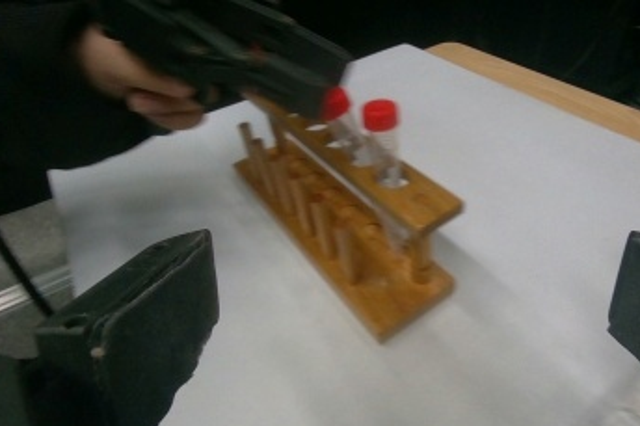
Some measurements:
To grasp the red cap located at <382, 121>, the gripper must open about 2 centimetres.
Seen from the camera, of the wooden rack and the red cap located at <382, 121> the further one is the wooden rack.
